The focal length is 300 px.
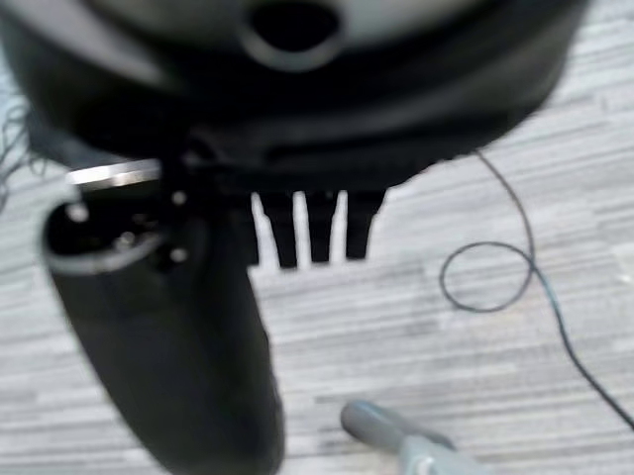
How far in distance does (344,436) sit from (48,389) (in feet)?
2.575

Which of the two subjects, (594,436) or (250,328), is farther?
(594,436)

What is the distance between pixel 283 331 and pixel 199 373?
0.610 meters

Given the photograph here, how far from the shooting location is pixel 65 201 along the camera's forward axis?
0.067 metres

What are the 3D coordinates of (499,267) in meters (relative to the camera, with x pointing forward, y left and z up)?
(0.617, -0.378, -0.043)

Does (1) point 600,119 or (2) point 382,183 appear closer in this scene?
(2) point 382,183

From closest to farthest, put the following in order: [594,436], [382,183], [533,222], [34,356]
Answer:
[382,183] → [594,436] → [533,222] → [34,356]

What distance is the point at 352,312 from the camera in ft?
2.104

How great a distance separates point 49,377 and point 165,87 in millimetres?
1073

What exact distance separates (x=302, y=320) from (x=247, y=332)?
59.5 cm

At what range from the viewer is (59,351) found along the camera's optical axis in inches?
31.44

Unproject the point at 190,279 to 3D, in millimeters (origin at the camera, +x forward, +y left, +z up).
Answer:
(63, 27, -7)

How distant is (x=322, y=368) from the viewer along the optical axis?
614mm

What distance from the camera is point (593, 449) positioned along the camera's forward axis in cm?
48.4

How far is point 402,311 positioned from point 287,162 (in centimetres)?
61.5

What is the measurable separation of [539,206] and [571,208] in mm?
57

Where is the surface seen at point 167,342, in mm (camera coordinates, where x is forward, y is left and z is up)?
(66, 33, -21)

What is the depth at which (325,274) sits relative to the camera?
68.3 centimetres

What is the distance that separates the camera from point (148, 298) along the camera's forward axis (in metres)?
0.060

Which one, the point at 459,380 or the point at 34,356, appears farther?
the point at 34,356

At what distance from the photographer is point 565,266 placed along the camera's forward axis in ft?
1.930

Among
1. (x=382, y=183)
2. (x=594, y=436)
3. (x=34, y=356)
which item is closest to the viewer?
(x=382, y=183)

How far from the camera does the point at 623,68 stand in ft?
2.234
